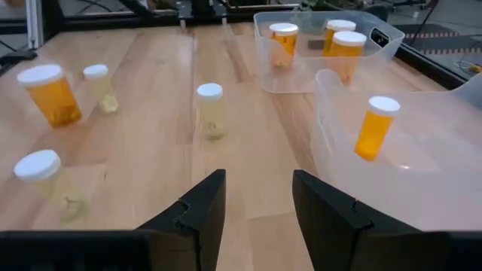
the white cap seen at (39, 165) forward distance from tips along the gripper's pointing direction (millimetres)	60
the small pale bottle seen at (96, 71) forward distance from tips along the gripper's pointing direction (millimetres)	207
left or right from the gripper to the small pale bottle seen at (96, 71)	left
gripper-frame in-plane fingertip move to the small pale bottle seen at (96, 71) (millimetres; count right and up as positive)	[-185, 26]
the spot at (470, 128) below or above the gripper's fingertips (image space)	above
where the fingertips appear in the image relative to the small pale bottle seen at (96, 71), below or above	below
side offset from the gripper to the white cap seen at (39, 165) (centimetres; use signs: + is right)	-15
